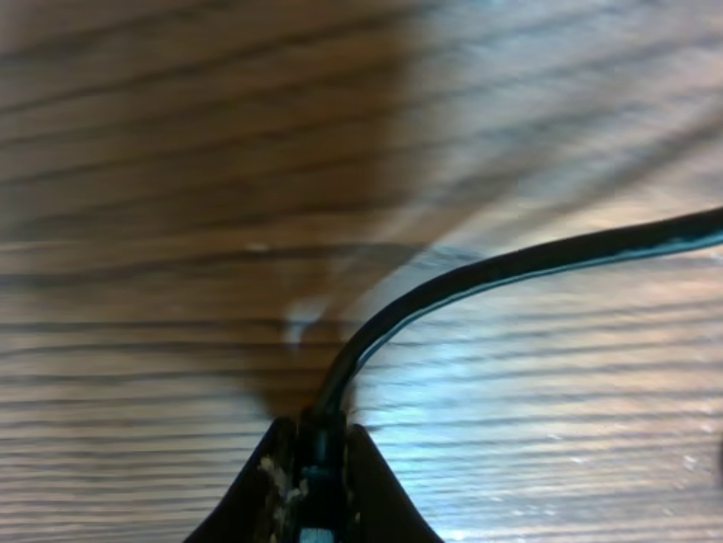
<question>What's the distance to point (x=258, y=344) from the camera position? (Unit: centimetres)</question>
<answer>9.1 cm</answer>
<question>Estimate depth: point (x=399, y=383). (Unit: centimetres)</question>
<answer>9.8 cm</answer>
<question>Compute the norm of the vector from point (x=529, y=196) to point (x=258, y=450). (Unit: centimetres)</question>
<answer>6.0 cm</answer>
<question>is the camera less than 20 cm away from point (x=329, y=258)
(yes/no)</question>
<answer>yes</answer>
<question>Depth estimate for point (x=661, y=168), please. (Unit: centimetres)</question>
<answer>8.1 cm</answer>
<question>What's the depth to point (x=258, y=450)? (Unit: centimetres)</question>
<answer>7.8 cm</answer>
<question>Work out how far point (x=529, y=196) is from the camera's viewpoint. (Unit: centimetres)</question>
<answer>8.2 cm</answer>
